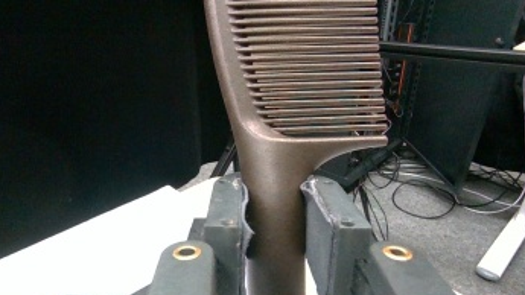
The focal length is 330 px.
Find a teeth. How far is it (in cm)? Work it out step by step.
Pixel: (306, 41)
Endpoints: (242, 67), (379, 67)
Span in the image = 379 - 242 = 137 px
True span ≈ 3.9 cm
Distance from the camera = focal length × true span / span in the image = 330 × 3.9 / 137 = 9.4 cm
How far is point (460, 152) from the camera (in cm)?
134.6
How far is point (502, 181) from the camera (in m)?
1.589
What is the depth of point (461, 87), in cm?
131.8
